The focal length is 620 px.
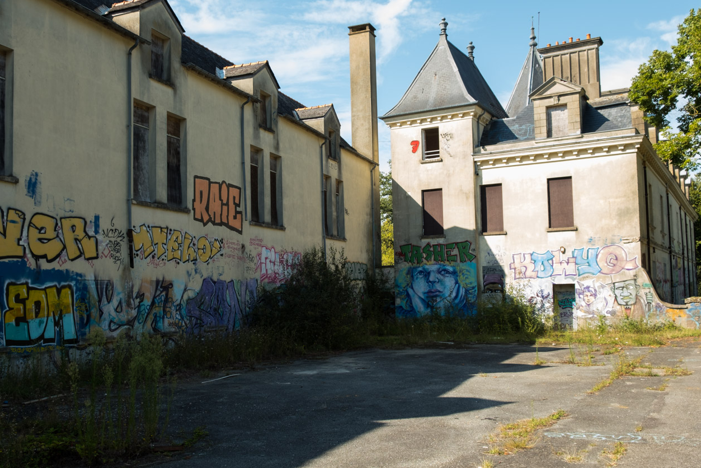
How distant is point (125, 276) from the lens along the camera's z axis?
12167 millimetres

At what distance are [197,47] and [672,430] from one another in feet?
51.2

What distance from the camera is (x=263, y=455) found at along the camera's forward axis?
5.74 metres

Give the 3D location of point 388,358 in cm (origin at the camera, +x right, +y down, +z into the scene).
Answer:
(88, 290, 1447)

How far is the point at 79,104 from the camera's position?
1149cm

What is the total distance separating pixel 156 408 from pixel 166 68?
9.89 metres

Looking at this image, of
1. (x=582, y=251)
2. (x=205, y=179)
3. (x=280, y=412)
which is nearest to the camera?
(x=280, y=412)

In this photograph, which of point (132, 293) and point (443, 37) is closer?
point (132, 293)

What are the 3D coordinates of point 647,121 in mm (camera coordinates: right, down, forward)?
(10528, -3982, 22787)

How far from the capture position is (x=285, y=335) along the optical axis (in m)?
15.7

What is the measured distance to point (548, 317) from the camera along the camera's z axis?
21558 millimetres

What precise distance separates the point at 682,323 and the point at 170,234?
15847 mm

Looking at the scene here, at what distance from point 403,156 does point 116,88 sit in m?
13.6

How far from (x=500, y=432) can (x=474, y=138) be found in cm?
1776

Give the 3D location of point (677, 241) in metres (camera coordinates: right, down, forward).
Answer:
(15.53, 0.37, 30.54)

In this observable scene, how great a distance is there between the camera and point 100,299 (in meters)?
11.5

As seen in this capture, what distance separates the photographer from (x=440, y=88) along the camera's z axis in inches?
958

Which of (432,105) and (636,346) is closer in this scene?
(636,346)

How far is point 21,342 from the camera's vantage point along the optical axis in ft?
31.5

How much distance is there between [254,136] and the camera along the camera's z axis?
1757 cm

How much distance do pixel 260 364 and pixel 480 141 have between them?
46.4ft

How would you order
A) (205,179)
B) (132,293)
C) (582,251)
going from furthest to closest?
(582,251)
(205,179)
(132,293)

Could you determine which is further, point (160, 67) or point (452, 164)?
point (452, 164)
